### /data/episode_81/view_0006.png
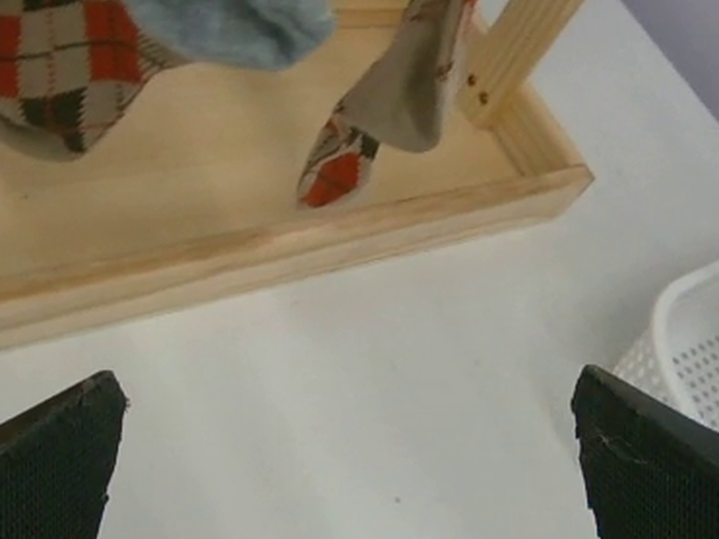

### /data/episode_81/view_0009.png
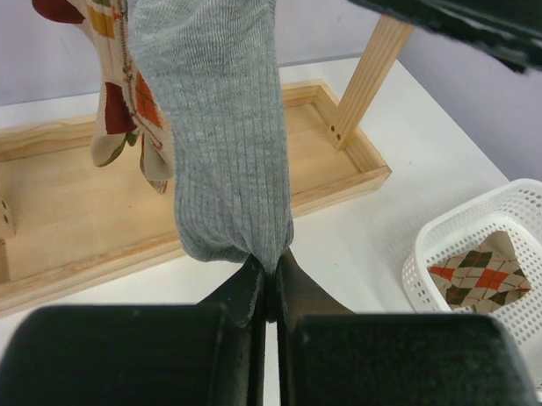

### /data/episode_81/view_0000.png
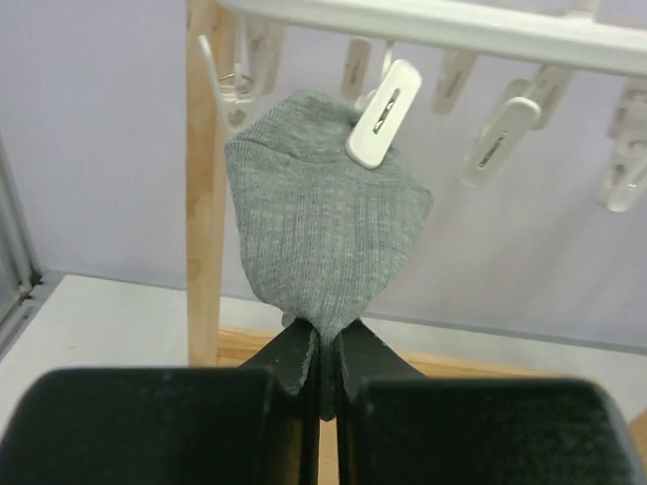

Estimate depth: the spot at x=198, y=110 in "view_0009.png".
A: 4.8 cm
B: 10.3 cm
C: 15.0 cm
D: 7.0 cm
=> B: 10.3 cm
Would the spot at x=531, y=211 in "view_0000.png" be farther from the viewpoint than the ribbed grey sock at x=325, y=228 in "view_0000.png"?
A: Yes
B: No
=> A: Yes
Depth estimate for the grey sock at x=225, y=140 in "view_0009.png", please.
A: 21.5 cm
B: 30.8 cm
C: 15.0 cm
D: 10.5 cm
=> D: 10.5 cm
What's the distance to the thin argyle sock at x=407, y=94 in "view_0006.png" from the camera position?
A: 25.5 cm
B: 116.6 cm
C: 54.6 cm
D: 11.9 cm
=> A: 25.5 cm
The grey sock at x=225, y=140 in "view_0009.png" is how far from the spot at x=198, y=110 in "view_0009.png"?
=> 1.2 cm
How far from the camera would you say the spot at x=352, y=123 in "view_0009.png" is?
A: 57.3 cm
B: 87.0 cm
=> A: 57.3 cm
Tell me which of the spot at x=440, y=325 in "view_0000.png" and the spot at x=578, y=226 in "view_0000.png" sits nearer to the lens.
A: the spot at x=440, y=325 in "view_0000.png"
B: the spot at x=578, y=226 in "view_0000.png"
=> B: the spot at x=578, y=226 in "view_0000.png"
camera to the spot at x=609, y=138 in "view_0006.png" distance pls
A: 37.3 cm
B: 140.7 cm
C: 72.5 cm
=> C: 72.5 cm
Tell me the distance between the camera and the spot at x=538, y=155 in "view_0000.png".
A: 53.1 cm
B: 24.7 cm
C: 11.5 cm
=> A: 53.1 cm
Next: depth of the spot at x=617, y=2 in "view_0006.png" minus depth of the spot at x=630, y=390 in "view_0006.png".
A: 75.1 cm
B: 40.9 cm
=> A: 75.1 cm
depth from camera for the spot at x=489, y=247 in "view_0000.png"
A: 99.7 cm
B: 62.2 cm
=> B: 62.2 cm
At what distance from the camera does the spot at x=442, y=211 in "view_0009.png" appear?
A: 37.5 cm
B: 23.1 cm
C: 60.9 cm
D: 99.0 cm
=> C: 60.9 cm
